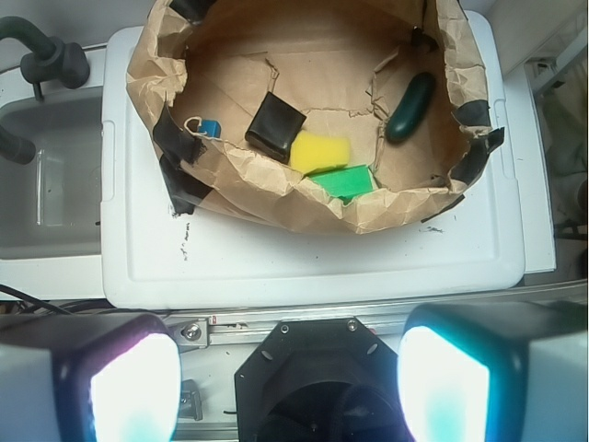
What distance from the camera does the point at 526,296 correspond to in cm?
27.0

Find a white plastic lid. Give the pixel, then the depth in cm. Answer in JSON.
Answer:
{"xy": [304, 259], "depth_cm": 27.8}

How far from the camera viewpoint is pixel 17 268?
286mm

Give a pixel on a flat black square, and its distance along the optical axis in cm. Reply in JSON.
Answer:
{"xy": [274, 125], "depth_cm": 26.5}

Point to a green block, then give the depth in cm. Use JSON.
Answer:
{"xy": [349, 180], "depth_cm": 27.1}

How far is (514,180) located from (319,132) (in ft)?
0.639

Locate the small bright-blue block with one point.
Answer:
[210, 127]

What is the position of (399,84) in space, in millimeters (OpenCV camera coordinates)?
(117, -138, 290)

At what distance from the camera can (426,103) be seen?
0.894 ft

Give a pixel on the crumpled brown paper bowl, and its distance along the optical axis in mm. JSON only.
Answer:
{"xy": [277, 189], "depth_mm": 176}

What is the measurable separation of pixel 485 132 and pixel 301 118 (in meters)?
0.144

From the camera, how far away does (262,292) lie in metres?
0.276

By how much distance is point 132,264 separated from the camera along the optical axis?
28.1 cm

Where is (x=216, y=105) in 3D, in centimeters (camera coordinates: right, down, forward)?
(-6.1, -11.7, 29.2)

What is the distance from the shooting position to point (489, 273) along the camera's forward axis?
0.891 feet

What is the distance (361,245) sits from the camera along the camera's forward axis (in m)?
0.278

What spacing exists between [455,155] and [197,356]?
0.968 ft

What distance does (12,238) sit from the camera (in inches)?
11.38

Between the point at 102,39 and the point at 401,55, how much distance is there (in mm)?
311
